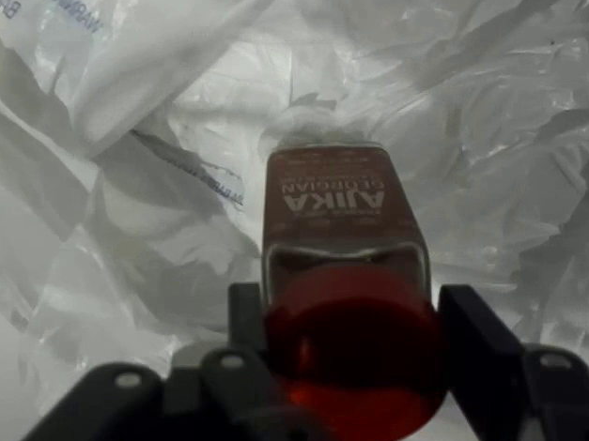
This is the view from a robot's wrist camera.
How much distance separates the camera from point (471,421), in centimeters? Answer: ~15.1 cm
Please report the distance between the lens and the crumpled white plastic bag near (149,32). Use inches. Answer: ~9.3 in
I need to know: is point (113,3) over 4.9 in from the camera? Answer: Yes
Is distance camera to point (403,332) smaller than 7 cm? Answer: No
